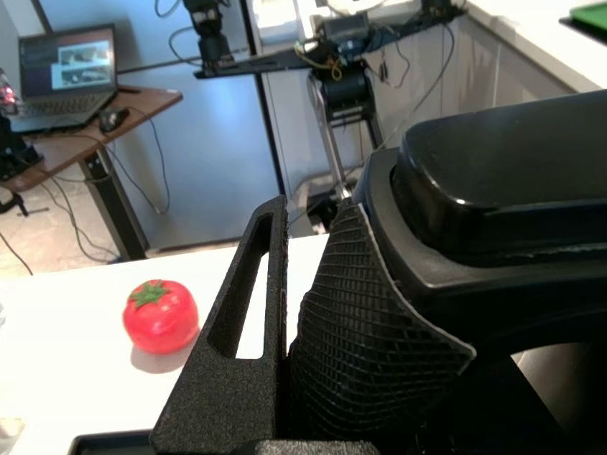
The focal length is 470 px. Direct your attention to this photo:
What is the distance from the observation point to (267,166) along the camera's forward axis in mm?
1839

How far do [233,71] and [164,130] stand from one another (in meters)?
0.532

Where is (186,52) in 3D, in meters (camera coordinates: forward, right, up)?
(1.469, -0.371, 0.552)

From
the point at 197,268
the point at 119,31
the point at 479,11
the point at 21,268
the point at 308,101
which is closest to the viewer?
the point at 197,268

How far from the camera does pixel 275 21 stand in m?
1.489

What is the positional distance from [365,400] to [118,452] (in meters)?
0.403

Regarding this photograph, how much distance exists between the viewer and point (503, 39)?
1.193 m

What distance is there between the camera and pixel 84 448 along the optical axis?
0.399m

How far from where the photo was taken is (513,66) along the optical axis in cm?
116.6

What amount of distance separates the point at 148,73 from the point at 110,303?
3.920 feet

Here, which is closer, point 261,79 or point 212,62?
point 212,62

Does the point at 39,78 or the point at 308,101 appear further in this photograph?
the point at 308,101

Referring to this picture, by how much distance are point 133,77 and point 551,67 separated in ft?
4.054

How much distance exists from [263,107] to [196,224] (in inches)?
23.73

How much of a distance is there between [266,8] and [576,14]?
3.032 feet

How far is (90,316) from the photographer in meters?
0.547

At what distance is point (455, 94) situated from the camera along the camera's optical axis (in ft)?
5.396

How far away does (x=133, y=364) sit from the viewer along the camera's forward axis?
1.573 ft

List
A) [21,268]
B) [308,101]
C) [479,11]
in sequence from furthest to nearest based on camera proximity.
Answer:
[21,268], [308,101], [479,11]

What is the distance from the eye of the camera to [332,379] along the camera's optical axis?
7.7 cm

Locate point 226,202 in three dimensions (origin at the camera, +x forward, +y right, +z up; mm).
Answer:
(1928, -321, 103)

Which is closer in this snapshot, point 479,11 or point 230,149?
point 479,11

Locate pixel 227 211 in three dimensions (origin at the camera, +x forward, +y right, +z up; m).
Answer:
(1.952, -0.322, 0.069)
